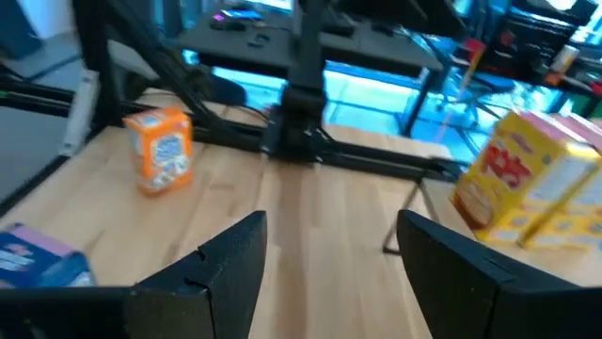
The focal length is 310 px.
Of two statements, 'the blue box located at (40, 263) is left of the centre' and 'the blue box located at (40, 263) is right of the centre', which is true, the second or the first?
the first
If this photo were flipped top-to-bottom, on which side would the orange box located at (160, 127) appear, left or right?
left
